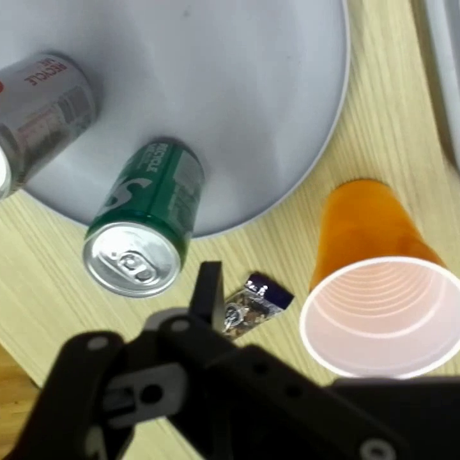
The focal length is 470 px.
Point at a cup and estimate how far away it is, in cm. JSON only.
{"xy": [369, 216], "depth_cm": 28.9}
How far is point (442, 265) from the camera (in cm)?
23.6
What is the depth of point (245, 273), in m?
0.392
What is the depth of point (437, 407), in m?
0.086
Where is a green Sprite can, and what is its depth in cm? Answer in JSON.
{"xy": [161, 191], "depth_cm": 27.0}
